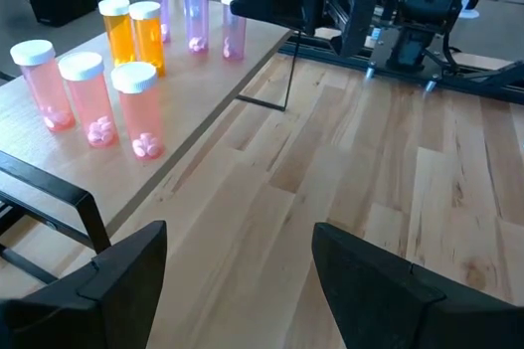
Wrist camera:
If a sheet slid horizontally across the camera's lens and covered the pale red bottle located at (133, 75) before the pale pink bottle located at (32, 53), which side did it come in from, right or left?
right
Suppose the pale pink bottle located at (32, 53) gets towed away from the pale red bottle located at (133, 75). Which side of the pale pink bottle located at (32, 53) is at the back, left or right?
right
